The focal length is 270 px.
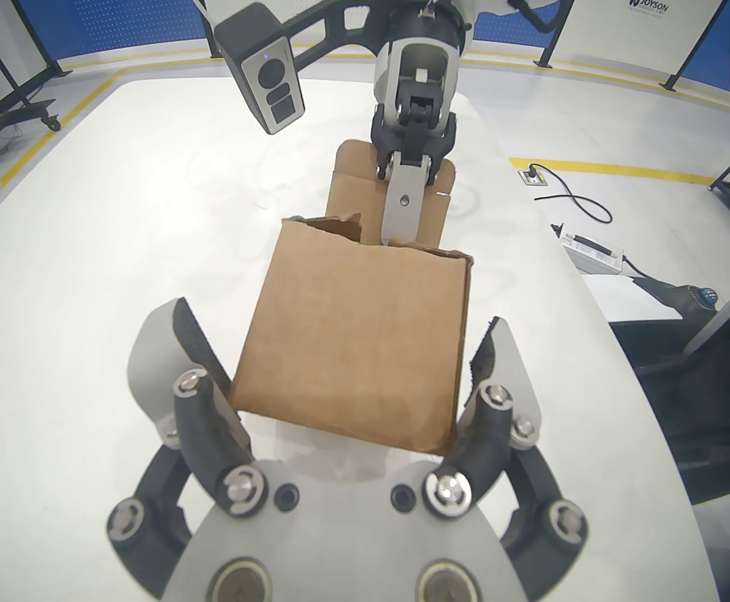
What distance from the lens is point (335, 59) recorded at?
85.97 inches

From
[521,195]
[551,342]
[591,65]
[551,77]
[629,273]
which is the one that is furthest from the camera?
[591,65]

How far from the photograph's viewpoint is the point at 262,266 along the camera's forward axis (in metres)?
0.227

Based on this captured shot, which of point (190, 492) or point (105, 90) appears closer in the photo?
point (190, 492)

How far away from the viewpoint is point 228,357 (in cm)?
18.2

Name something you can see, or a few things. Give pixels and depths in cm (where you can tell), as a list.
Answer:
- floor socket (530,180)
- carton (354,337): 10.4 cm

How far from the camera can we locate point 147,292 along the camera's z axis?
0.679 feet

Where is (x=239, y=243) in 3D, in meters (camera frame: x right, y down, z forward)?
(-0.096, -0.055, 0.239)

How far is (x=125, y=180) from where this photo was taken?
282 millimetres

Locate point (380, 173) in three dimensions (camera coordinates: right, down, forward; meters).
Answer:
(0.020, -0.082, 0.166)

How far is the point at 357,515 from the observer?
0.055 metres

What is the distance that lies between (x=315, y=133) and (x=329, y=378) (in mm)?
353

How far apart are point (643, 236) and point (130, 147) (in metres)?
1.848

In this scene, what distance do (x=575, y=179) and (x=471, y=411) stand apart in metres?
1.874

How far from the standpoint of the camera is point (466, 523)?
52 millimetres

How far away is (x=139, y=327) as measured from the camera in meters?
0.191

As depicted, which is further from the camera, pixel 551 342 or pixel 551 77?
pixel 551 77

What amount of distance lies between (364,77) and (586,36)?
2.368m
